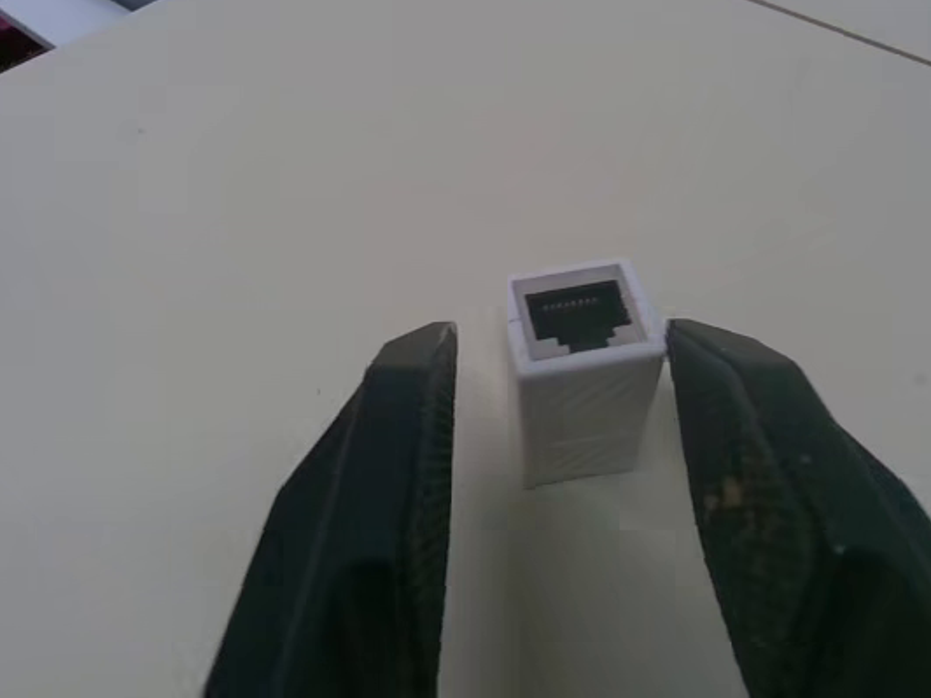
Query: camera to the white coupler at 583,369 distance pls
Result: 0.095 meters
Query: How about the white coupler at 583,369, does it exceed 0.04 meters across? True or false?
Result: False
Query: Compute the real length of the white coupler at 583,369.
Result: 0.035 meters
